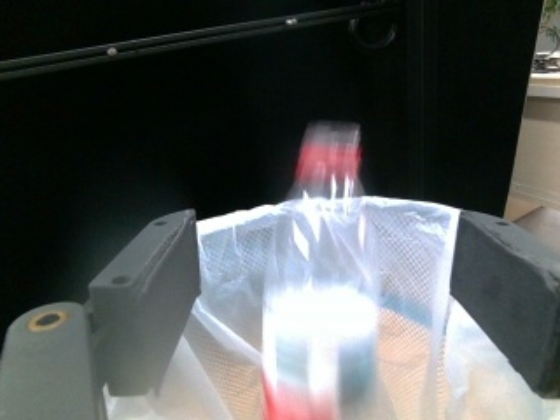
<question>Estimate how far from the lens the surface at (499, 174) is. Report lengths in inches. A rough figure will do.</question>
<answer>Around 49 in.</answer>
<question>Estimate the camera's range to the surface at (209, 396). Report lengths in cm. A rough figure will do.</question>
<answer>26 cm, roughly.</answer>
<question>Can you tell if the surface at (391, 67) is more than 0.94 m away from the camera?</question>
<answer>Yes</answer>
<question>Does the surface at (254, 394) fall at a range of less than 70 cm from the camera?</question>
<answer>Yes</answer>
